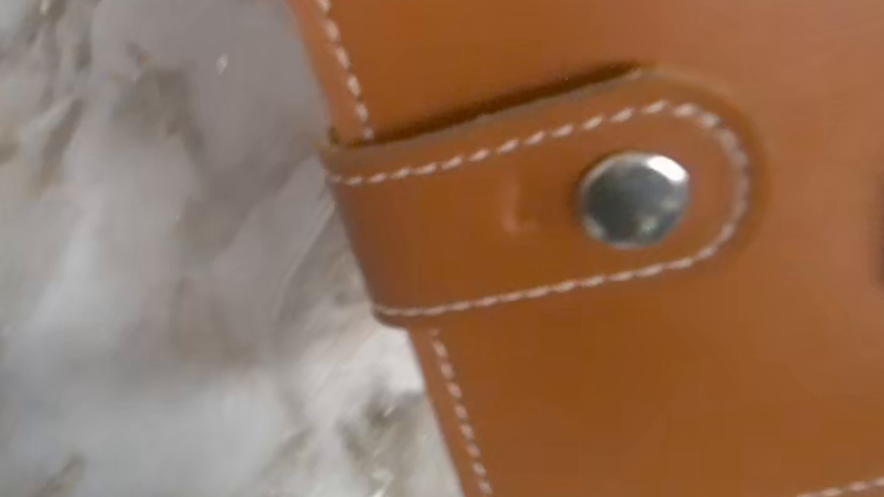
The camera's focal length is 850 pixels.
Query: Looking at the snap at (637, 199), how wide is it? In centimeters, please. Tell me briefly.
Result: The real width of the snap at (637, 199) is roughly 1.1 centimeters.
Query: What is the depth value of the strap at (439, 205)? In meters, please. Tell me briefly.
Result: The depth of the strap at (439, 205) is 0.085 meters.
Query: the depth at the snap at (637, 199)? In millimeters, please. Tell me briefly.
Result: Seen from the camera, the snap at (637, 199) lies at a depth of 82 millimeters.
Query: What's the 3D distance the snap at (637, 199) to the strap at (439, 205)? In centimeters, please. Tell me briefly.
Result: The Euclidean distance from the snap at (637, 199) to the strap at (439, 205) measures 1.9 centimeters.
